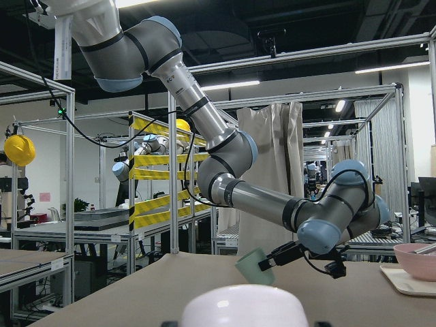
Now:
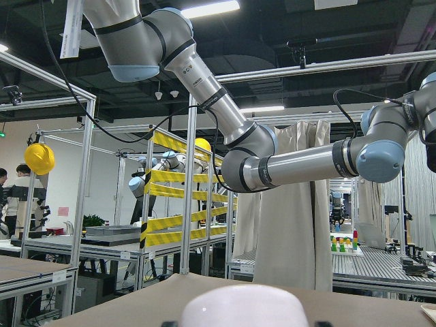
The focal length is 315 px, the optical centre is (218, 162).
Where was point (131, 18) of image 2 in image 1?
[114, 35]
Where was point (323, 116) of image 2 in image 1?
[295, 97]
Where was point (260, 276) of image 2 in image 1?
[244, 248]
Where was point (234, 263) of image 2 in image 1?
[219, 239]
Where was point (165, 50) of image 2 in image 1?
[147, 62]
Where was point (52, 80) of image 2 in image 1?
[28, 76]
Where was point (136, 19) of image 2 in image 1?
[119, 36]
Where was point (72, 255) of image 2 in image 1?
[67, 243]
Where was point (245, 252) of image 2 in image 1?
[229, 226]
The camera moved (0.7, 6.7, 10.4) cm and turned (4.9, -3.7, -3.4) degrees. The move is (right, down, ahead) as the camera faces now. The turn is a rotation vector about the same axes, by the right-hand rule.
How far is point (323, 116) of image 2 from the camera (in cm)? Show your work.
Match in image 1: (295, 97)
Lens distortion: small
Without the rotation = (295, 97) rotated by (-4.9, 3.7, 3.4) degrees = (319, 129)
Disparity in y = 129 − 116 = 13 px
Pixels from centre = 129 − 162 = -33 px
Depth = (focal length × move down − pixels from centre × move ahead) ÷ disparity = (315 × 6.7 − (-33) × 10.4) ÷ 13 = (2110.5 − (-343.2)) ÷ 13 = 2453.7 ÷ 13 = 188.7 cm
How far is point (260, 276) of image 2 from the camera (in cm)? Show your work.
Match in image 1: (244, 248)
Lens distortion: small
Without the rotation = (244, 248) rotated by (-4.9, 3.7, 3.4) degrees = (259, 281)
Disparity in y = 281 − 276 = 5 px, too small to triangulate
Estimated depth ≈ 179.8 cm
